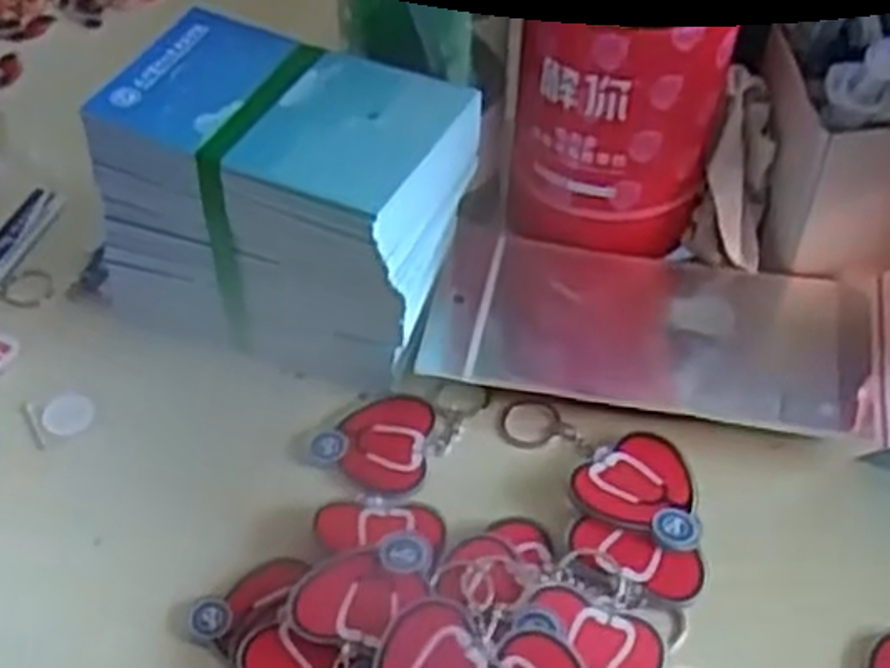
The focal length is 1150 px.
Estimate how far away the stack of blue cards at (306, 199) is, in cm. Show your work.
Edges: (81, 113), (455, 224)
Actual size ≈ 16.6 cm
Apparent size = √((455 - 81)² + (224 - 113)²) = 390 px
Distance from the camera = focal length · actual size / apparent size = 1150 · 16.6 / 390 = 48.9 cm
